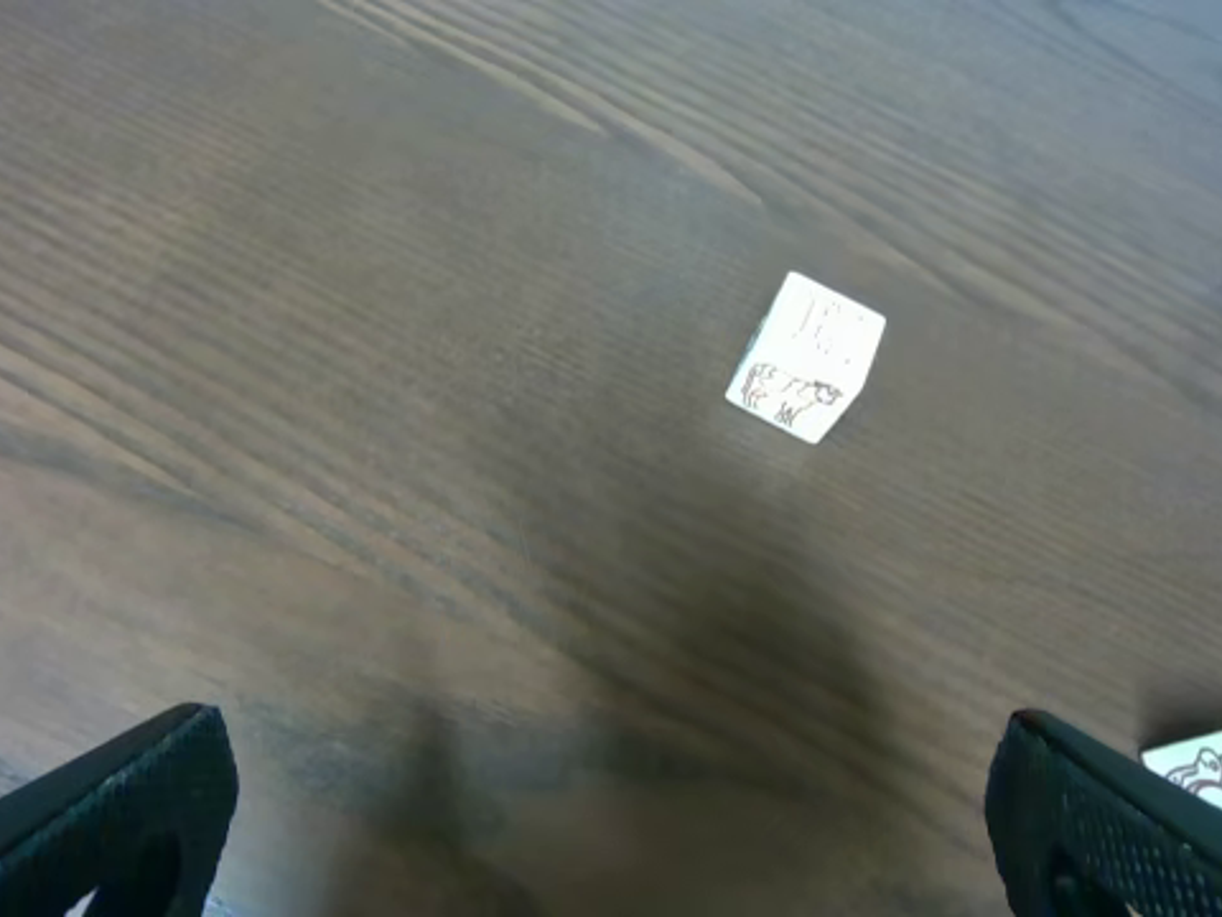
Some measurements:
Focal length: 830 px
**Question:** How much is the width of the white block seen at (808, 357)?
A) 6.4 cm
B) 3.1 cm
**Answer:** B

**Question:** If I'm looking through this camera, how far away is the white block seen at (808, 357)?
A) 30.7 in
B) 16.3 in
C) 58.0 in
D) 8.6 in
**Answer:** D

